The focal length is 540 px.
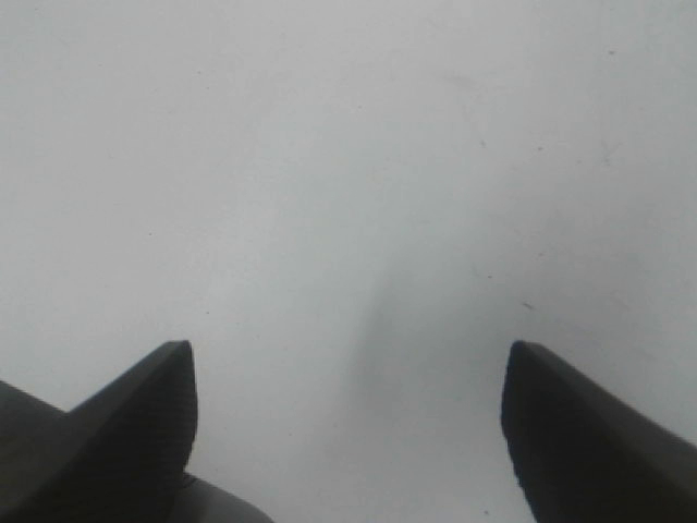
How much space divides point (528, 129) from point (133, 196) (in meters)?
0.203

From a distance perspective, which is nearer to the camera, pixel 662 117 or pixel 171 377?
pixel 171 377

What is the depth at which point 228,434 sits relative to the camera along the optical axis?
10.36 inches

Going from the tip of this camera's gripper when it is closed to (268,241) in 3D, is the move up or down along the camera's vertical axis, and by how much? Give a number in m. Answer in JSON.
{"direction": "up", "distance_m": 0.031}

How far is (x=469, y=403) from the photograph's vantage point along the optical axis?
0.262m

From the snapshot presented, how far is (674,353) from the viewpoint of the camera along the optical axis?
0.864 feet

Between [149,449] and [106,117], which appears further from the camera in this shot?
[106,117]

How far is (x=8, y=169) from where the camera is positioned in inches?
11.04

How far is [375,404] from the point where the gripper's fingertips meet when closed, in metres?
0.151

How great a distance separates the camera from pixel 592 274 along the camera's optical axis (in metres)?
0.268

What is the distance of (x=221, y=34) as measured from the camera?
0.286 m

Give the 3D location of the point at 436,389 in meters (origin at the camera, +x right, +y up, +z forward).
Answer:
(0.043, -0.072, 0.263)

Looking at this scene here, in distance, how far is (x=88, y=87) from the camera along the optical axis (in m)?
0.284

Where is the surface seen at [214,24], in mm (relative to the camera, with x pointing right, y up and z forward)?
(-70, 113, 287)

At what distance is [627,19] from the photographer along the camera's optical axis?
282 mm

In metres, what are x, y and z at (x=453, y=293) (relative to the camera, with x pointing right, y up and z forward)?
(0.052, -0.026, 0.269)

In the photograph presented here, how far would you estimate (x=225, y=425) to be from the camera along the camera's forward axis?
0.264 metres

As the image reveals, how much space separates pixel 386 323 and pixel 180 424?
164mm

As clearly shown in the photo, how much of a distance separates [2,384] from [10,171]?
10.6 cm

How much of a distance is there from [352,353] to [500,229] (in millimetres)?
96

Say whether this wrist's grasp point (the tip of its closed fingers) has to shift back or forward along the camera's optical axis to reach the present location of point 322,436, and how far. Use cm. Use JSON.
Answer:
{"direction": "forward", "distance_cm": 14.2}

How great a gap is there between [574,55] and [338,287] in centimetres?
16.9

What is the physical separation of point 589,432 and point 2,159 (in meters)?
0.299

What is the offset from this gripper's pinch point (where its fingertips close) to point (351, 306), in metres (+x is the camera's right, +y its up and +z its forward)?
(0.001, -0.002, 0.148)
